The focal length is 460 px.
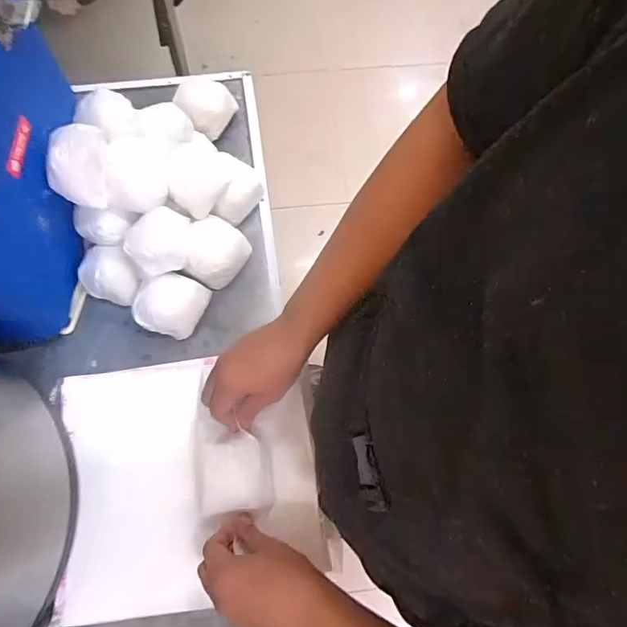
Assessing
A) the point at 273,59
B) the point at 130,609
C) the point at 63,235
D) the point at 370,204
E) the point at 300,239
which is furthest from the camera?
the point at 273,59

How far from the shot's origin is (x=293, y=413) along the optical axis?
509mm

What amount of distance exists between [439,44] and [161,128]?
164.2 cm

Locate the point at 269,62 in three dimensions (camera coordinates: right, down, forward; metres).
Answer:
(-0.167, -0.946, 1.745)

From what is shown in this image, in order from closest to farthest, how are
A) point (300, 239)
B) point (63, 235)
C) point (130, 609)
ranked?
point (130, 609), point (63, 235), point (300, 239)

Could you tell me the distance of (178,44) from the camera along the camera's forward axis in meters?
1.174

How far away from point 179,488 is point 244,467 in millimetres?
93

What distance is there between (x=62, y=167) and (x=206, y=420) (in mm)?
309

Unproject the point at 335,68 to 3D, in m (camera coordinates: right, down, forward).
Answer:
(0.082, -0.926, 1.759)

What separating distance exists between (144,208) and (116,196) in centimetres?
3.2

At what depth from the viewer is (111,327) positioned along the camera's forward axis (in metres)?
0.564

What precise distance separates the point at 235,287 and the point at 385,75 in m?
1.511

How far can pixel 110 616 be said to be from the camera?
45.9cm

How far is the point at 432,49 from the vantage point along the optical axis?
180.8 centimetres

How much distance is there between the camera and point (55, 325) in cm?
55.5

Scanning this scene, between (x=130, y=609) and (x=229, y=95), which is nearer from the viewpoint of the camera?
(x=130, y=609)

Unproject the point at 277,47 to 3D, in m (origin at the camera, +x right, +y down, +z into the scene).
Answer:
(-0.137, -1.000, 1.746)

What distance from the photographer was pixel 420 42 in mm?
1815

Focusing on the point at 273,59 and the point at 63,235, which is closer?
the point at 63,235

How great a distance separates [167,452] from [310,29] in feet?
5.858

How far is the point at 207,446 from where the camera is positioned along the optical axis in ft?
1.594

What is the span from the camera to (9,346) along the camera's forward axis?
52.3cm

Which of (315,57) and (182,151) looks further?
(315,57)
